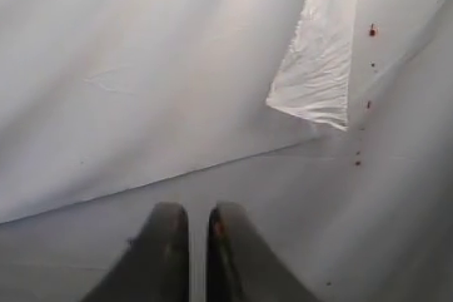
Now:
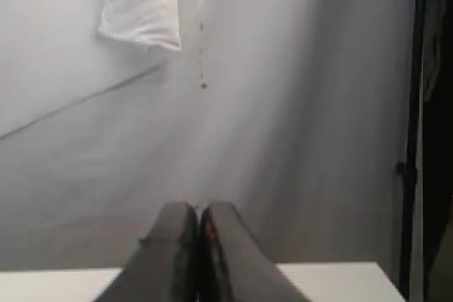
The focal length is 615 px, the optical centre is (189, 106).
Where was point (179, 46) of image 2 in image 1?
[346, 126]
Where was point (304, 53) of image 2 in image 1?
out of view
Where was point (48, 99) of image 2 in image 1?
[201, 156]
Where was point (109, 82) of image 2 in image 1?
[265, 148]
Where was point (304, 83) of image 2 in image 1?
out of view
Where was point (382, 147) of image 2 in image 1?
out of view
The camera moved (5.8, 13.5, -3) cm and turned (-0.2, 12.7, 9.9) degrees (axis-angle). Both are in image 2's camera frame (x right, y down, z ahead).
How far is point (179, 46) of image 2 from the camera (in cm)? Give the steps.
Match in image 1: (346, 126)
Lens distortion: small
With the camera's turn undone = (346, 126) rotated by (0.2, -12.7, -9.9) degrees = (208, 108)
Shift in y = 108 - 46 = 62 px
Pixels from centre = 108 - 106 = 2 px
Depth = (focal length * move down - pixels from centre * move ahead) / shift = (615 * 13.5 - 2 * (-3)) / 62 = (8302.5 - (-6)) / 62 = 8308.5 / 62 = 134.0 cm
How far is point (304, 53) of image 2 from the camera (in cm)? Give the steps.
Match in image 1: out of view, so can't triangulate
Estimated depth ~ 145.0 cm
